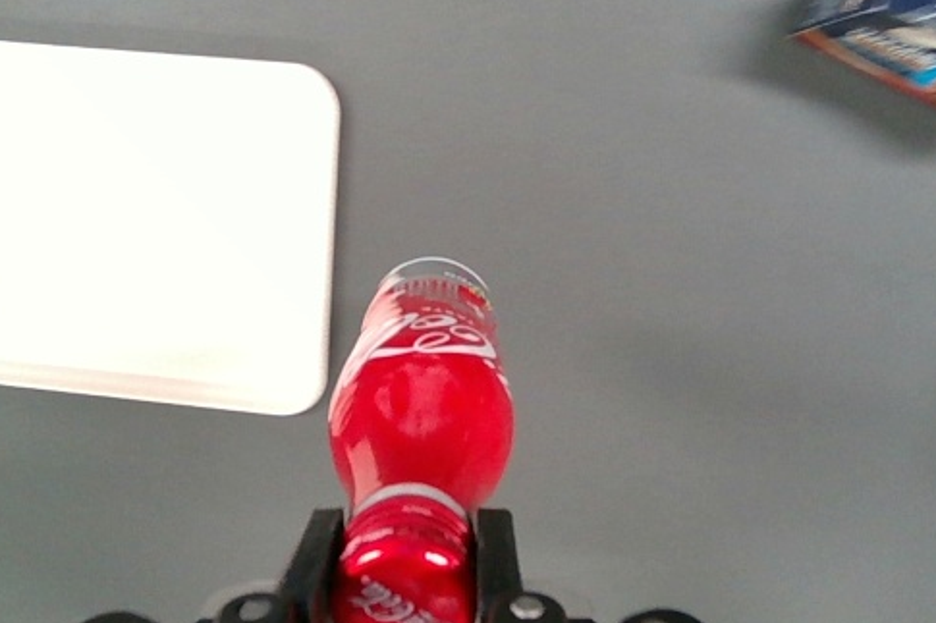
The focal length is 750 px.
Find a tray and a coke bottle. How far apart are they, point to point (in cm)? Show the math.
Tray: at (89, 218), depth ≈ 56.7 cm
Coke bottle: at (421, 400), depth ≈ 19.3 cm
Difference in the image plane ≈ 28.0 cm
Depth difference = 56.7 − 19.3 = 37.4 cm
Total distance = √(difference in the image plane² + depth difference²) = √(28.0² + 37.4²) = 46.7 cm
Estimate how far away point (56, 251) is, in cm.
57.3
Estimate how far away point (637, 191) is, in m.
0.545
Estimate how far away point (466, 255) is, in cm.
56.0
